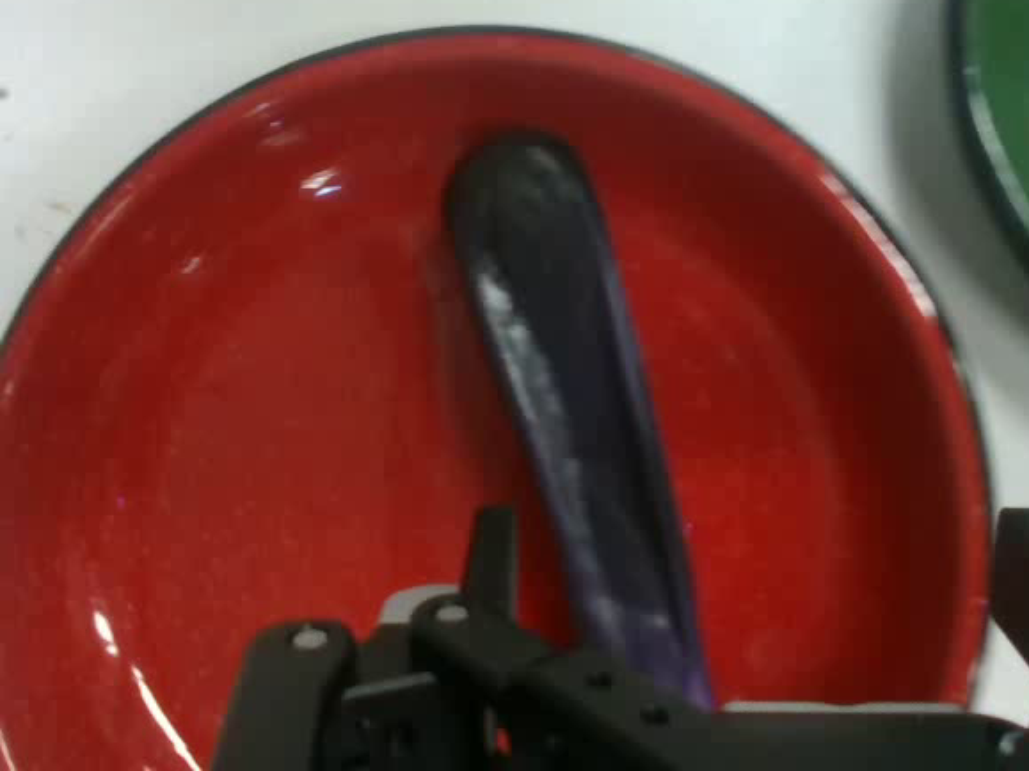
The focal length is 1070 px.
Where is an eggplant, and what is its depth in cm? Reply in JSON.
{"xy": [569, 400], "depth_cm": 24.8}
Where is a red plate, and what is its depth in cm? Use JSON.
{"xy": [214, 418], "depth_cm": 29.0}
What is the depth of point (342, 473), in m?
0.286
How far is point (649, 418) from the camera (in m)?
0.248
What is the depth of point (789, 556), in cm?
27.1
